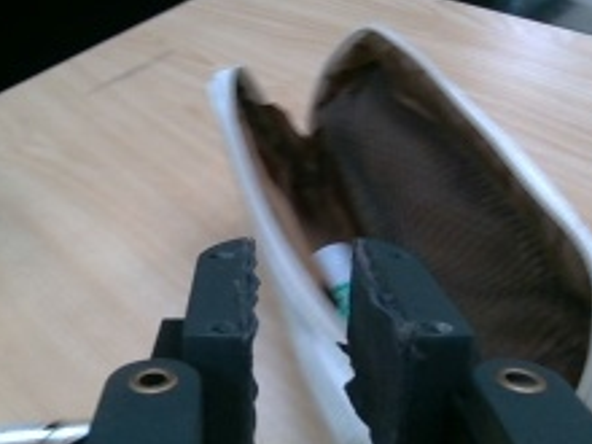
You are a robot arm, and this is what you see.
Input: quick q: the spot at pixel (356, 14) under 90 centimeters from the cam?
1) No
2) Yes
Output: 2
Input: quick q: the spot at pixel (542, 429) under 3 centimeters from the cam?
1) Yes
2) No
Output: 2
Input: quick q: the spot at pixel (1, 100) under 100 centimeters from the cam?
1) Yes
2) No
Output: 1
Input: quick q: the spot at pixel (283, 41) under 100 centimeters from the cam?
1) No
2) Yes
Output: 2
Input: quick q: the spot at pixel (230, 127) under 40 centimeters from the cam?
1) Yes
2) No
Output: 1
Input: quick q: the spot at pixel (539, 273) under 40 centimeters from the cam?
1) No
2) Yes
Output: 2
